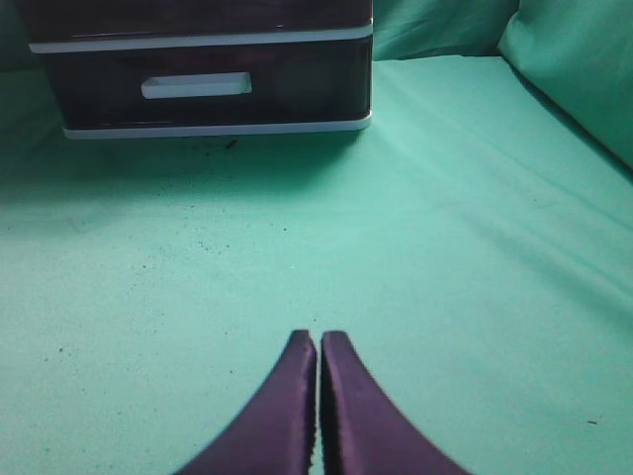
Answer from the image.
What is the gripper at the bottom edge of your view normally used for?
It is normally used for grasping and holding objects.
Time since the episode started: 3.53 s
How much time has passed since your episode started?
3.53 s have passed since the episode started.
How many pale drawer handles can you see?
I can see one pale drawer handle.
Estimate the distance between the camera and the cabinet at pixel 197,127. Use millimeters.
Looks like 485 millimetres.
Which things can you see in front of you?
I can see a dark cabinet with drawers, a green cloth-like surface, and the dark jaws of my gripper.
